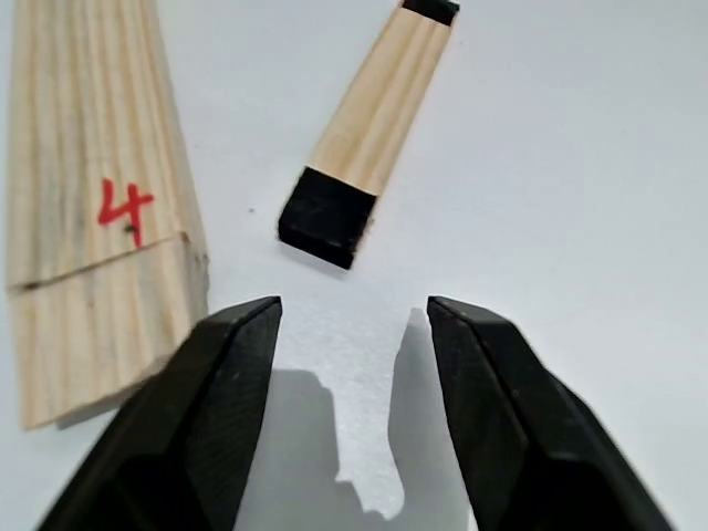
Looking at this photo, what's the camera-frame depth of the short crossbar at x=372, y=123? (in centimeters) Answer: Roughly 12.9 centimeters.
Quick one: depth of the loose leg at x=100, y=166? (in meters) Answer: 0.110 meters from the camera.
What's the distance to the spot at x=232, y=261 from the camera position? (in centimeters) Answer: Maybe 11.7 centimeters.
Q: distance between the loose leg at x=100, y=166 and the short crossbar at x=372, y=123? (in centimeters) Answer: It's about 9.5 centimeters.
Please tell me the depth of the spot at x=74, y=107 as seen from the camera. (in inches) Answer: That's 4.6 inches.
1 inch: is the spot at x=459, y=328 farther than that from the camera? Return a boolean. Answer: True
